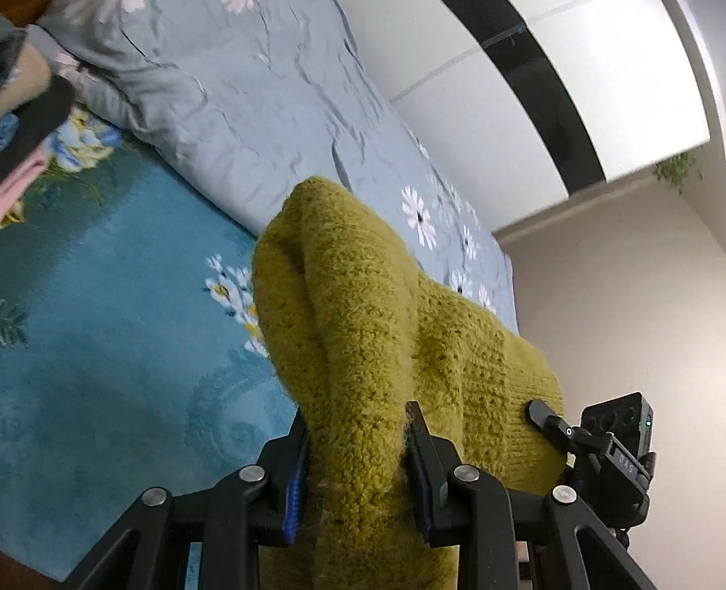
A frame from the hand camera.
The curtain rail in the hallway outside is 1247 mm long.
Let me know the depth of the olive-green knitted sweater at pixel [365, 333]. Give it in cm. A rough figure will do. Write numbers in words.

Ten centimetres

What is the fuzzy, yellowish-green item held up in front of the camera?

It is a knitted garment that looks like a sweater.

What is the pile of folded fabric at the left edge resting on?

The teal floral bedding

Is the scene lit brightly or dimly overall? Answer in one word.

Brightly

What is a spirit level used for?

A spirit level is used to check whether a surface is perfectly horizontal or vertical.

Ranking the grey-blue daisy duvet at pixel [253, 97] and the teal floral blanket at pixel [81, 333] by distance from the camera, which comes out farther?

The grey-blue daisy duvet

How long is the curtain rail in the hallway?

1247 mm

